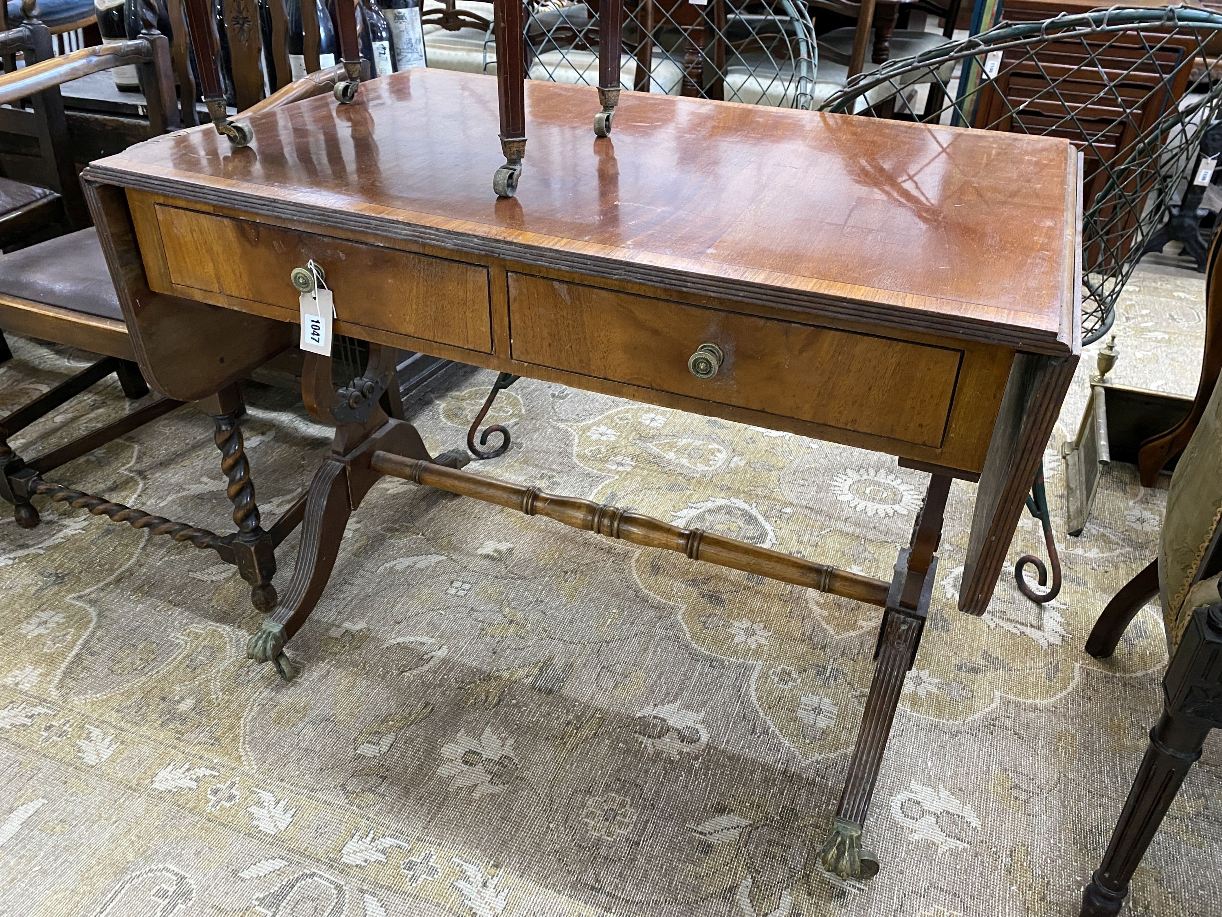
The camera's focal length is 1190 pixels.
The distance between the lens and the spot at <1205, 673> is 1.0 m.
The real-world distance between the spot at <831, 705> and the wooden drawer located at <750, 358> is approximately 0.6 m.
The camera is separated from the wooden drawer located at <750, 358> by 1.0 m.
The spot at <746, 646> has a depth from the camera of 1.5 m.
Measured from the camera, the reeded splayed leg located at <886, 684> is 1.3 m away.
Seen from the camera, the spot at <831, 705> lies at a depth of 1.4 m.
